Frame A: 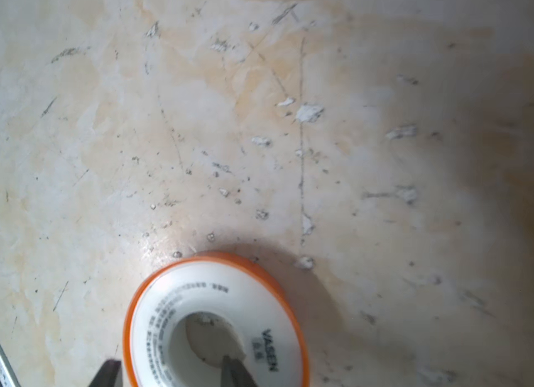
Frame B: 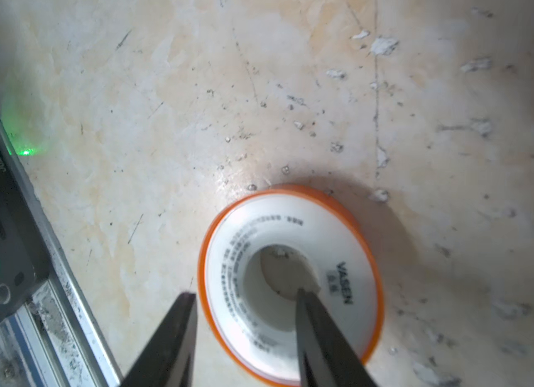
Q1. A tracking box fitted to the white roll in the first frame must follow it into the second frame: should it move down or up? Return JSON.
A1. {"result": "up"}

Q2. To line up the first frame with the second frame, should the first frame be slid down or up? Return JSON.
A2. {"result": "up"}

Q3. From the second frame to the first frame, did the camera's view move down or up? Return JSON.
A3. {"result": "up"}

